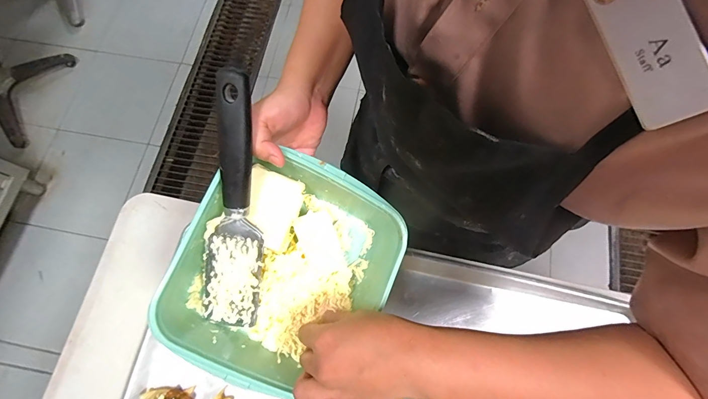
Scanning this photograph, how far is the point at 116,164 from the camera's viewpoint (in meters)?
1.47

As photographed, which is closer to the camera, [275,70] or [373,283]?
[373,283]

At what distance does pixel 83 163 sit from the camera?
4.833 feet

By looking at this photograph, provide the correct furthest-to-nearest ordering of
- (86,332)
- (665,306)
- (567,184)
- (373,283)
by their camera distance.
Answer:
(86,332), (373,283), (665,306), (567,184)

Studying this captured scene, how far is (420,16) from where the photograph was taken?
206 mm

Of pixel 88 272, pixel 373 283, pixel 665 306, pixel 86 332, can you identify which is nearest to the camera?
pixel 665 306

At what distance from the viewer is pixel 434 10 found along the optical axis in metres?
0.20

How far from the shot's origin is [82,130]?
5.042ft

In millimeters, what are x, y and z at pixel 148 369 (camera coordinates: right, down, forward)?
(-277, 228, 456)

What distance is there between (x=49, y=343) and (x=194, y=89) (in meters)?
1.15

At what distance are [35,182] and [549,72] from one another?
1840mm

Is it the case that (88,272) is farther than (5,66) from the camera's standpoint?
No

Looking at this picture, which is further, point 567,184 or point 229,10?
point 229,10

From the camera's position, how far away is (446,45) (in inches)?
7.82

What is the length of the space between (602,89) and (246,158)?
24.7 centimetres

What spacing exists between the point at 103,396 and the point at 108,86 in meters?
1.59

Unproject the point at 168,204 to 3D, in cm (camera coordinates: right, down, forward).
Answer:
(-28.9, 0.8, 52.7)

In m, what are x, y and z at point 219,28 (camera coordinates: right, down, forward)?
(-0.663, -0.842, 1.672)

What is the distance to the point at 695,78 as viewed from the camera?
0.398 feet

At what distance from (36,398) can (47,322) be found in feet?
0.83

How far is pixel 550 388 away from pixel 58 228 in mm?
1751

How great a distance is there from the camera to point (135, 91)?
1.62 metres

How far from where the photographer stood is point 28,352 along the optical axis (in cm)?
122.9
